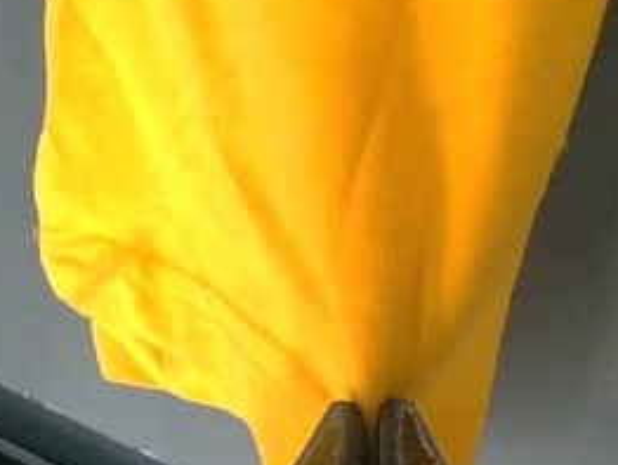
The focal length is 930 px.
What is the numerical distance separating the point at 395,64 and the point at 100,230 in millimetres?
71

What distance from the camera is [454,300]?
0.507ft

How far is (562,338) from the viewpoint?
0.196 metres

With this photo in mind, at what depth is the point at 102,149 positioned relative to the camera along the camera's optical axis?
0.608 feet

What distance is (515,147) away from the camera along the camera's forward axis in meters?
0.153

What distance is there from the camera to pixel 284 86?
15.4 centimetres

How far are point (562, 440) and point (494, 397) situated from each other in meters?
0.018

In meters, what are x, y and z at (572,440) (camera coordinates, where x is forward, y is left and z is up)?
(0.201, -0.059, -0.047)

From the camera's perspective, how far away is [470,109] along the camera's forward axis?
0.152 metres

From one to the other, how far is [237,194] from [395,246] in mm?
30

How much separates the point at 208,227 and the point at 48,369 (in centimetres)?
14.3

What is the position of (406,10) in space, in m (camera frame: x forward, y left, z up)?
(0.153, -0.016, 0.036)

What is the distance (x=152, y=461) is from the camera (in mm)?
286

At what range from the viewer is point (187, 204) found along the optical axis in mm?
173

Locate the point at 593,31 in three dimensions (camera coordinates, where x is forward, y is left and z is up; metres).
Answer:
(0.157, -0.049, 0.034)

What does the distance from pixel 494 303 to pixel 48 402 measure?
0.592 feet

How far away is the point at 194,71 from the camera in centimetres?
16.6
